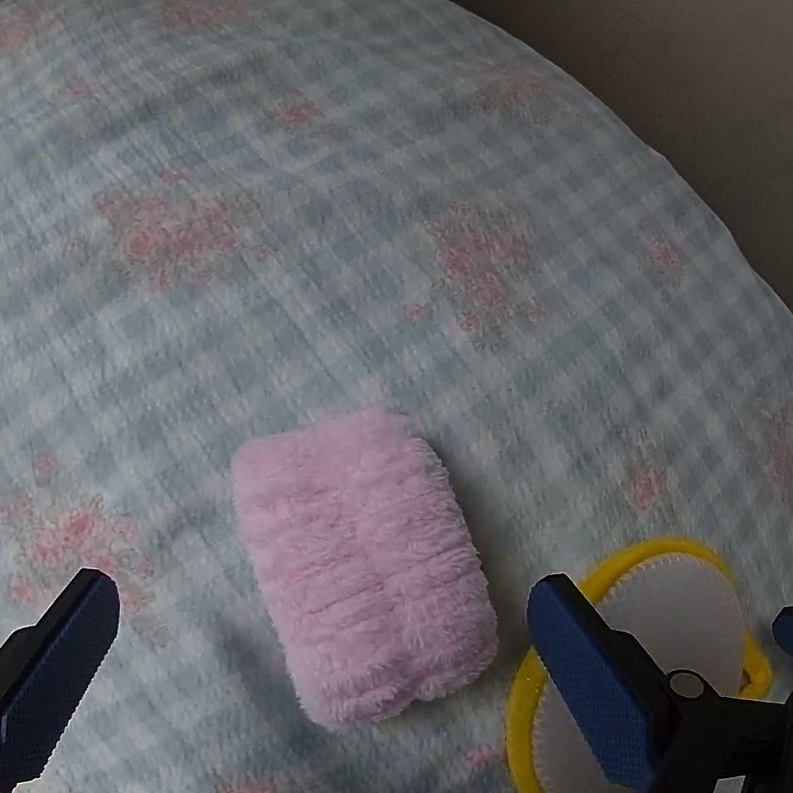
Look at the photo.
gripper aperture needed for the folded pink towel? Tell me briefly.
Answer: Best guess: 48 millimeters.
Report the depth value at the folded pink towel. Tell me briefly.
Answer: Maybe 106 millimeters.
